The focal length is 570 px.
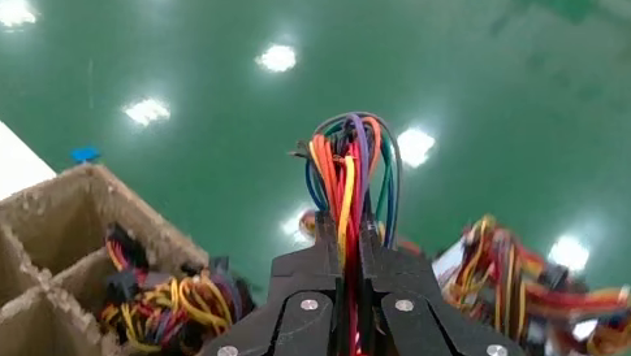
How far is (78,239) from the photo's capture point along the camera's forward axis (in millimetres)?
542

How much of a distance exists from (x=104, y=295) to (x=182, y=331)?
121mm

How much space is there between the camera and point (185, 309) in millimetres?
407

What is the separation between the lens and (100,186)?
515mm

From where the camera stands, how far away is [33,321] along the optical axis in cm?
43.6

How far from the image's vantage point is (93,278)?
478 mm

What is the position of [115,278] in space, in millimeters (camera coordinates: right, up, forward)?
(-149, -75, 415)

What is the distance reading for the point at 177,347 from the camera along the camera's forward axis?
417mm

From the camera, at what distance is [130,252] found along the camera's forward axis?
0.483 metres

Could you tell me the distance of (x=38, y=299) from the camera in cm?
43.1

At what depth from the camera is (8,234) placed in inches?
17.87

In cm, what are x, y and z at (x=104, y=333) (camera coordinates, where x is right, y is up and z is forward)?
(-17.1, -12.6, 44.7)

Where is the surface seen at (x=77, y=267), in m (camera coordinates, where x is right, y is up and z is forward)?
(-0.198, -0.074, 0.463)
